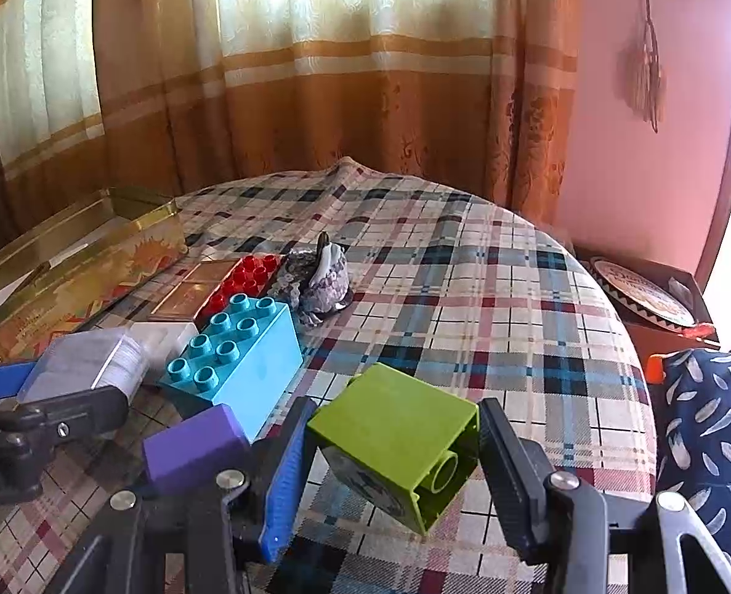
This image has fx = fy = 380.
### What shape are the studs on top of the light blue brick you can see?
Round, like short cylinders

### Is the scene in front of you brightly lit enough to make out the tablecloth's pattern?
Yes, it's well lit

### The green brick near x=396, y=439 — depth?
Around 0.09 m

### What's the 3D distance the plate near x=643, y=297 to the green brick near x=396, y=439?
Around 0.68 m

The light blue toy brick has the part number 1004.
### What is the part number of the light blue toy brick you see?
1004

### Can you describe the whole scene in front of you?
I'm holding a green toy block between my gripper's fingers above a table with a plaid cloth. Toy bricks, a clear plastic container and a patterned box are on the left side of the table. Behind it are orange-brown and pale curtains and a pink wall.

